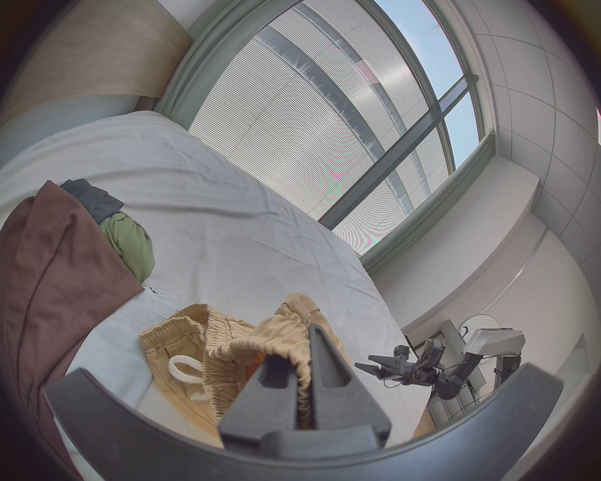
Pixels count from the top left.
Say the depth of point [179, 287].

243 millimetres

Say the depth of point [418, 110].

1034 millimetres

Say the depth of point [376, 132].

1137 millimetres

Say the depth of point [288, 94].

832 millimetres

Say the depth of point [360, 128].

1092 millimetres

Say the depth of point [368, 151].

1236 millimetres

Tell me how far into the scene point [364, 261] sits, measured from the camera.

1808 millimetres

